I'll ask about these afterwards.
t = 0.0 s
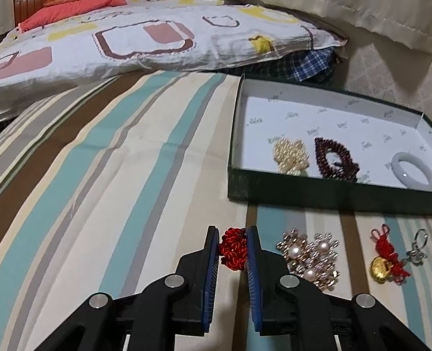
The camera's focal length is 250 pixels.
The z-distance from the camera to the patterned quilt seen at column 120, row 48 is 500 mm.
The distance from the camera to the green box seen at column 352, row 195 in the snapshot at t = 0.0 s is 184 mm.
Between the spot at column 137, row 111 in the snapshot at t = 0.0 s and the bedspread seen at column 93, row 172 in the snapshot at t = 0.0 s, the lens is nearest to the bedspread seen at column 93, row 172 in the snapshot at t = 0.0 s.
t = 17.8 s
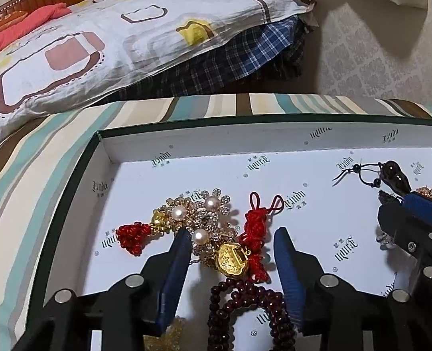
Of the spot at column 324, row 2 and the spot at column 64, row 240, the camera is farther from the spot at column 324, row 2.
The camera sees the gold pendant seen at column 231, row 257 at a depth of 129 mm.
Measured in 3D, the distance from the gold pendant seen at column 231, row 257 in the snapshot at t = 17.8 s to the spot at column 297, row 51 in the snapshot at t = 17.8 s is 864 mm.
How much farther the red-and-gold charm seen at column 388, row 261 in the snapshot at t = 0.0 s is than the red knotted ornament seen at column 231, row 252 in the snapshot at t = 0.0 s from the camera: 37 mm.
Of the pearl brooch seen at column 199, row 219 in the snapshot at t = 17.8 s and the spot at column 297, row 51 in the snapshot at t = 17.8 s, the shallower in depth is the pearl brooch seen at column 199, row 219 in the snapshot at t = 17.8 s.
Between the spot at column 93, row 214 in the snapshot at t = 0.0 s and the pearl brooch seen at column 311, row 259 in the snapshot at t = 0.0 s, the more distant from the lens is the spot at column 93, row 214 in the snapshot at t = 0.0 s.
